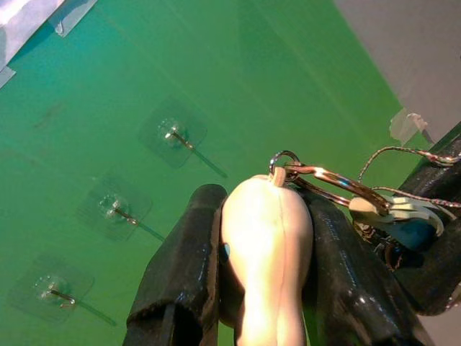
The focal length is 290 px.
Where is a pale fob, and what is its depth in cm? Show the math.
Position in the image: (266, 226)
Opposite edges: (228, 256), (310, 256)
Span in the image = 310 - 228 = 82 px
Real span: about 1.9 cm
Depth = focal length * real span / span in the image = 290 * 1.9 / 82 = 6.7 cm
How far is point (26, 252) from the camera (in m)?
0.264
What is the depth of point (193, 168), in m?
0.312
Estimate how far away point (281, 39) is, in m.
0.332
